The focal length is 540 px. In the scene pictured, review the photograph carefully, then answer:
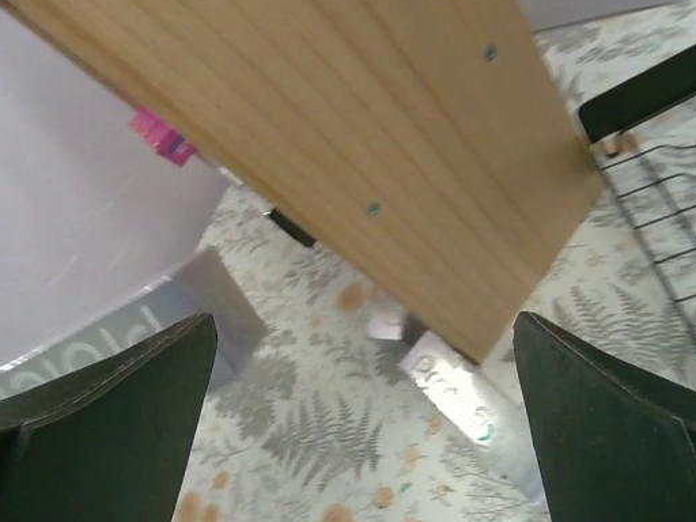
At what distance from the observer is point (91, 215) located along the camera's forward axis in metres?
0.821

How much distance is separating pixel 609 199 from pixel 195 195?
0.685m

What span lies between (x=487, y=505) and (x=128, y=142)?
73.6cm

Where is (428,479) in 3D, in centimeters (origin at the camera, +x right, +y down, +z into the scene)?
(6.9, 18.6, 45.2)

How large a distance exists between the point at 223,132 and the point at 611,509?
0.234m

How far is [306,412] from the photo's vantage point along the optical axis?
0.572 meters

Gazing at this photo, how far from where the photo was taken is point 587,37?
0.582 m

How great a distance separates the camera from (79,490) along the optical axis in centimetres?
8.2

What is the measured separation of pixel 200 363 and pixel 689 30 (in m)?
0.580

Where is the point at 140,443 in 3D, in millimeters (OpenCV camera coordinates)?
(-39, 35, 103)

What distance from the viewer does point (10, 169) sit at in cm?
74.3

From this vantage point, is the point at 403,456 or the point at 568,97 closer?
the point at 403,456

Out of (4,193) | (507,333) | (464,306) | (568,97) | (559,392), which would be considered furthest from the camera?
(4,193)

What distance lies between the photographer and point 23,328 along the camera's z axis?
2.534ft

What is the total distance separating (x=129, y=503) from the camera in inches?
3.89

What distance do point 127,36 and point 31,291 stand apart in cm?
66.7

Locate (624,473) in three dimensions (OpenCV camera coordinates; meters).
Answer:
(0.044, 0.034, 0.083)

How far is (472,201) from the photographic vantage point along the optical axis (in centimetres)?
38.5

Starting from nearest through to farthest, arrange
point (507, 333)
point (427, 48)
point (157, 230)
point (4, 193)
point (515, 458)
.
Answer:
point (427, 48) → point (515, 458) → point (507, 333) → point (4, 193) → point (157, 230)

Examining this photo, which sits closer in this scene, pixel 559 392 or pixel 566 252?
pixel 559 392

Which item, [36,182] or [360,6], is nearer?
[360,6]

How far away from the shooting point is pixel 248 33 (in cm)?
25.5

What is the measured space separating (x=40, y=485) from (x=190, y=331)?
0.196 feet
